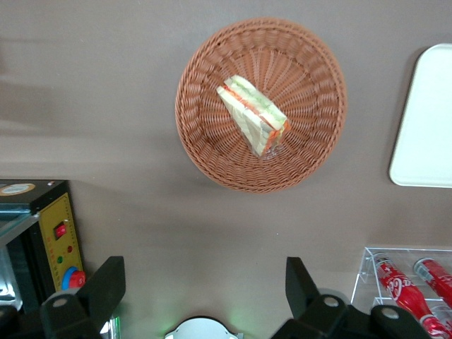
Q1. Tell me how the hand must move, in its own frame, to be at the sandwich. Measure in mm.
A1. 51 mm right, then 95 mm up, then 272 mm forward.

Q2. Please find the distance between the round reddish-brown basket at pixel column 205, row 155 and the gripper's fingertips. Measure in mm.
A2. 359 mm.

